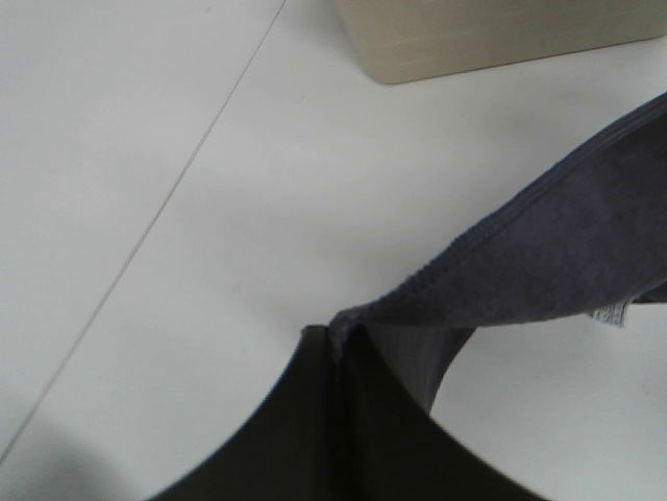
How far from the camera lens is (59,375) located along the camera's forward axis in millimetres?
526

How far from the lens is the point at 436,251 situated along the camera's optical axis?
1.570 ft

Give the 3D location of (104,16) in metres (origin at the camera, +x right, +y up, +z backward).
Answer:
(-0.308, 0.287, -0.706)

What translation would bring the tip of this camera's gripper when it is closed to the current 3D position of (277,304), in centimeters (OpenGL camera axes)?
(-5.2, -4.2, -37.7)

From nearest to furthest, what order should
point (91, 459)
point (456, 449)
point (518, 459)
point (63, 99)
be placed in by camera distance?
1. point (456, 449)
2. point (518, 459)
3. point (91, 459)
4. point (63, 99)

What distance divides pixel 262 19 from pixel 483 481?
64.8 cm

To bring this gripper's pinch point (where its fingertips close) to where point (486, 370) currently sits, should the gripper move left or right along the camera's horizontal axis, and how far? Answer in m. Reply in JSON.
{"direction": "right", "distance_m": 0.129}

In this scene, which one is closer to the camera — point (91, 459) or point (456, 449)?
point (456, 449)

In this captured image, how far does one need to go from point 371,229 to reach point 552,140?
190 mm

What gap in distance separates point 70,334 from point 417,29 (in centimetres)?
46.1

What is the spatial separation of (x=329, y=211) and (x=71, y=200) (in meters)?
0.312

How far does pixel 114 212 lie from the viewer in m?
0.584

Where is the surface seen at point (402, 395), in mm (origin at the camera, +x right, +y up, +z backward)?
(12, -28, -87)

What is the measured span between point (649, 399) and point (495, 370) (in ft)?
0.372

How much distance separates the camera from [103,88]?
0.656 metres

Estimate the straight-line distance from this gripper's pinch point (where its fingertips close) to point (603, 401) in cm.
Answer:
36.9

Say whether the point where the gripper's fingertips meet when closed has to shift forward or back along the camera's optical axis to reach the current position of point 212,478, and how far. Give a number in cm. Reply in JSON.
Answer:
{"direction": "back", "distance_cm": 5.8}

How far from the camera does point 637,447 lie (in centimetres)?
38.9

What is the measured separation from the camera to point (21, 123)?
668 millimetres

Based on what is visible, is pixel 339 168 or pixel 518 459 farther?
pixel 339 168

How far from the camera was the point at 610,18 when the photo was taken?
0.477m

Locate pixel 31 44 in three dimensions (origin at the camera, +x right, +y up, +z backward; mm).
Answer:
(-416, 254, -720)

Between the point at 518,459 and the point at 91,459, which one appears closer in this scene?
the point at 518,459

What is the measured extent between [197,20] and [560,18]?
42.9cm

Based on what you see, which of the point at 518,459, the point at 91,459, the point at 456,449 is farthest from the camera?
the point at 91,459

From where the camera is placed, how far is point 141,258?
55.4 centimetres

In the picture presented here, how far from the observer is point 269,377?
1.556ft
